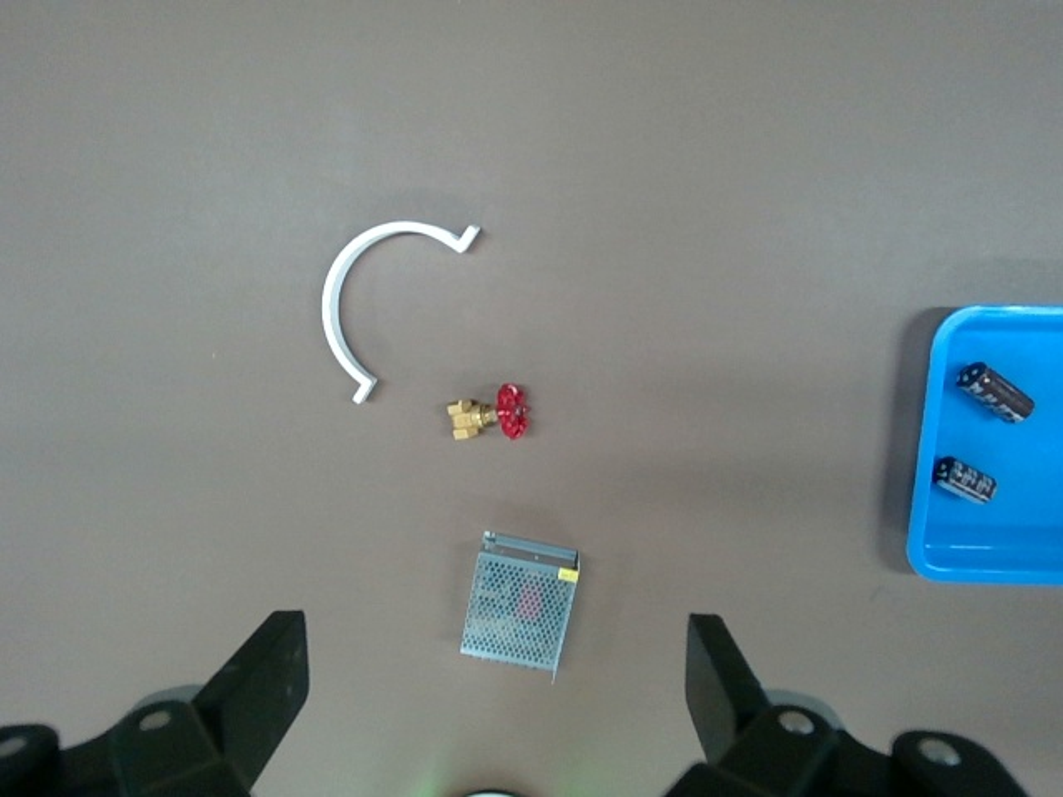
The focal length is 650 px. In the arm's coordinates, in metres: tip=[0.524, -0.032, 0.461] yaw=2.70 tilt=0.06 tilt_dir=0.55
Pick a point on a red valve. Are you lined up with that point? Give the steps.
Red valve: at (510, 407)
Going straight down, the gripper lands at: (542, 402)
Offset right in the image: about -0.028 m
Offset up in the image: about 0.002 m
Image right, in the arm's axes = (cos(yaw), sin(yaw)) = (cos(2.70), sin(2.70)) = (-0.904, 0.427)
Image up, in the arm's axes = (-sin(yaw), cos(yaw)) = (-0.427, -0.904)
Move = offset right * image right + offset up * image up = -0.028 * (-0.904, 0.427) + 0.002 * (-0.427, -0.904) = (0.024, -0.014) m
Goal = tip + move = (0.524, -0.032) + (0.024, -0.014) = (0.548, -0.046) m
Length of the move = sqrt(0.024^2 + (-0.014)^2) = 0.028 m
Lined up (within 0.02 m)? 0.028 >= 0.02, so no
